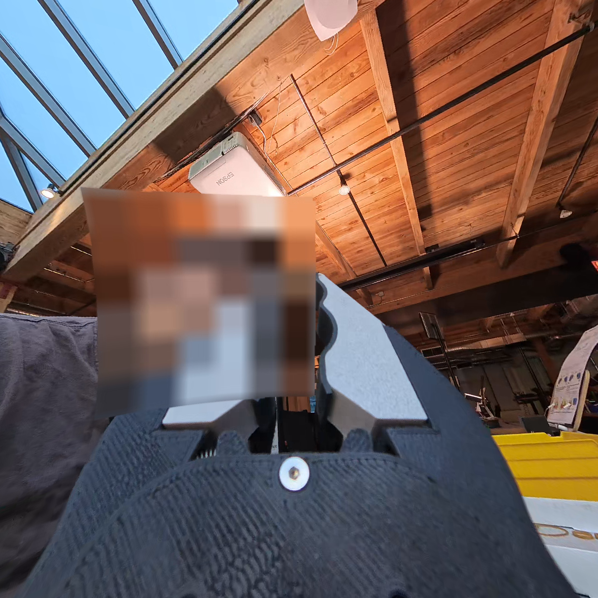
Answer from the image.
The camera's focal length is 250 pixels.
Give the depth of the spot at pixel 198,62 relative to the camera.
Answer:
1.81 m
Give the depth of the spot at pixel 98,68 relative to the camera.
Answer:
2.38 m
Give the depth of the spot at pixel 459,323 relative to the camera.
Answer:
4.74 m
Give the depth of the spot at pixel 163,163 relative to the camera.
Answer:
2.05 m
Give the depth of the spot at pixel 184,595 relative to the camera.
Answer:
0.04 m
